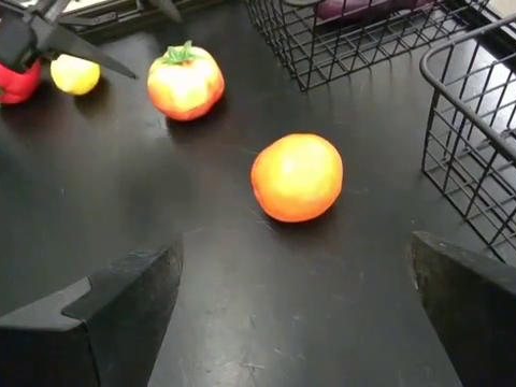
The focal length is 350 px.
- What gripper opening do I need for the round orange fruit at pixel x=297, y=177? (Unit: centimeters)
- 7.7 centimeters
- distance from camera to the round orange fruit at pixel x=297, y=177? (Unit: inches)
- 10.7 inches
